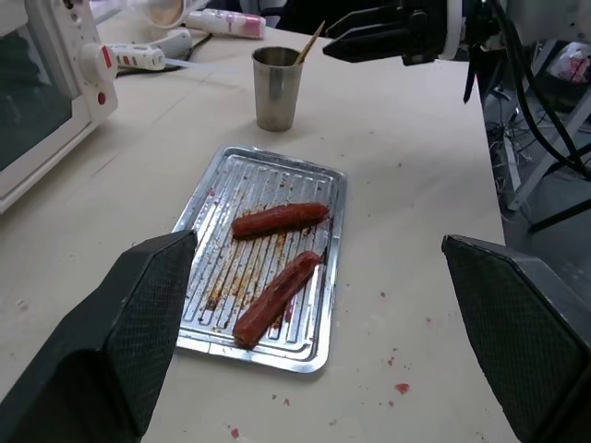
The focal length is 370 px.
* **camera range to pixel (107, 110):** 40.6 centimetres
* **farther from viewpoint pixel (190, 85) vs pixel (149, 390):** pixel (190, 85)
* **farther from lens, pixel (10, 254) or pixel (322, 127):** pixel (322, 127)
* **camera depth of pixel (93, 162):** 38.3 centimetres
